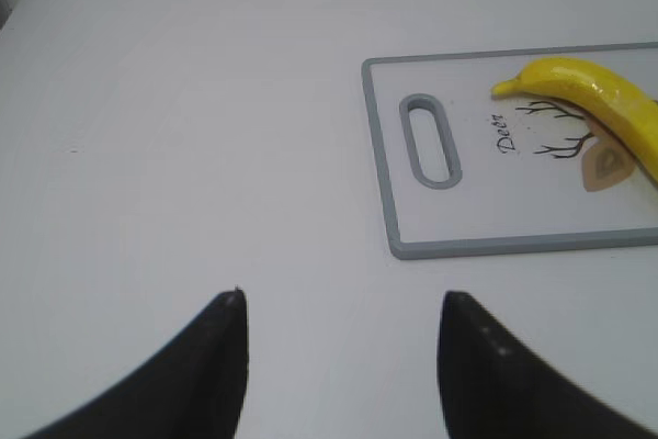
how much further does the gripper need to advance to be level with the banana
Use mm. Answer in JSON.

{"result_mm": 328}

How far sideways must you move the gripper to be aligned with the banana? Use mm. Answer in JSON. Positive means right.

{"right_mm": 236}

